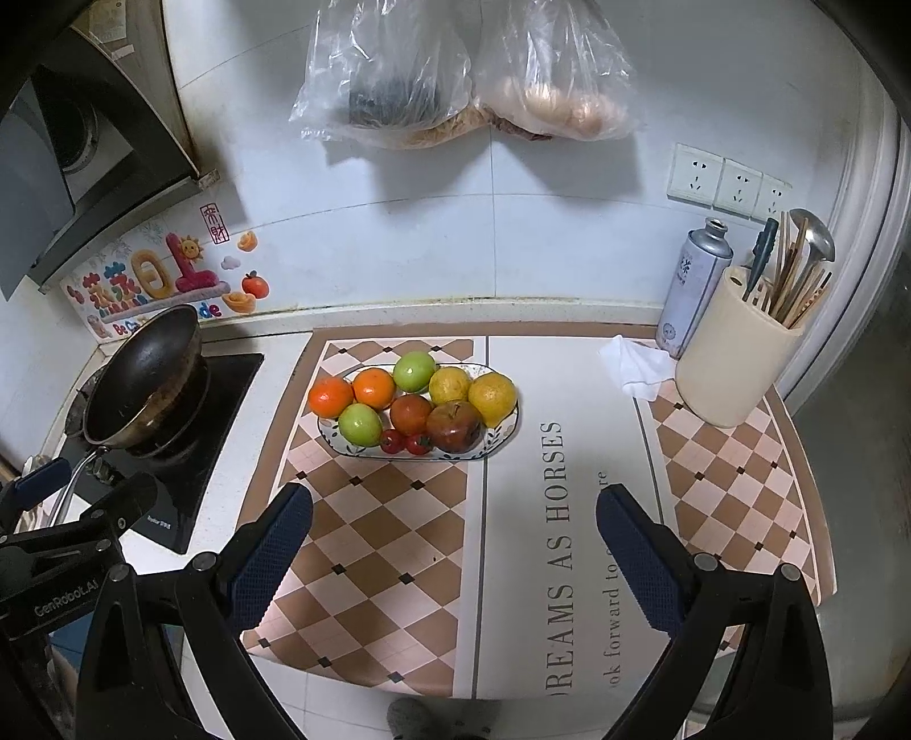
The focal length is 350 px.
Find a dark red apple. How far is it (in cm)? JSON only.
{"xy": [454, 425], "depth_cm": 40.2}
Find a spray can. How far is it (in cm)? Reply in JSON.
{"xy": [706, 253], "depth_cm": 37.3}
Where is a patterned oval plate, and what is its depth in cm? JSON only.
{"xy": [495, 438], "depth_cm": 44.0}
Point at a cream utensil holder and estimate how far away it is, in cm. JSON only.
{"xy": [738, 350], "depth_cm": 34.2}
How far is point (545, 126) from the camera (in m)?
0.281
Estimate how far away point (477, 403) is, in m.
0.430
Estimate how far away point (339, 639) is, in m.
0.302
